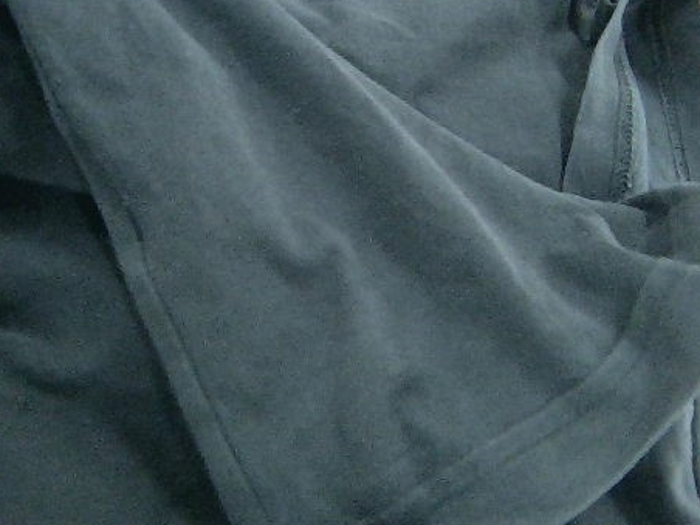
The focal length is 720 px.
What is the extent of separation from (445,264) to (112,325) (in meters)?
0.084

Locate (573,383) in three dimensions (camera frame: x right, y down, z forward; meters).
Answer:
(0.053, 0.029, 0.173)

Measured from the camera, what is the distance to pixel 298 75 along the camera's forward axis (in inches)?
7.51

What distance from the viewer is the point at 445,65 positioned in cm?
24.0

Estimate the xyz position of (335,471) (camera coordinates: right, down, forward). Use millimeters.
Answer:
(-3, 48, 164)

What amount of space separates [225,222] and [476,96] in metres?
0.109

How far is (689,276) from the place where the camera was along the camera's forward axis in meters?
0.183

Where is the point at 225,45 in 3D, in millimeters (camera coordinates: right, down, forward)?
(-34, -59, 193)

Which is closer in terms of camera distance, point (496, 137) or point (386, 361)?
point (386, 361)

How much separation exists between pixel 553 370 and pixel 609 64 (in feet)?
0.413

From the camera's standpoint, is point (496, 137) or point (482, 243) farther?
point (496, 137)

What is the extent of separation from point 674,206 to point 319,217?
0.106 meters

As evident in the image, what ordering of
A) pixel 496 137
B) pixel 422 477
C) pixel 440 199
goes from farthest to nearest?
pixel 496 137
pixel 440 199
pixel 422 477

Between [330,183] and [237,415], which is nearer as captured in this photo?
[237,415]

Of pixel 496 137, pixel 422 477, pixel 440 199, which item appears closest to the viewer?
pixel 422 477

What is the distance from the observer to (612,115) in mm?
241

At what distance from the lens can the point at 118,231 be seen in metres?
0.173

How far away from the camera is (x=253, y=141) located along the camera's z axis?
184 millimetres

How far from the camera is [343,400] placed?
168 mm

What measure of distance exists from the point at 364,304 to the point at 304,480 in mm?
44

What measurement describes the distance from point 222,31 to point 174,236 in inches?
2.41

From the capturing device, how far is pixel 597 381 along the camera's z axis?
17.4 cm

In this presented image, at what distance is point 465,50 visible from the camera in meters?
0.245
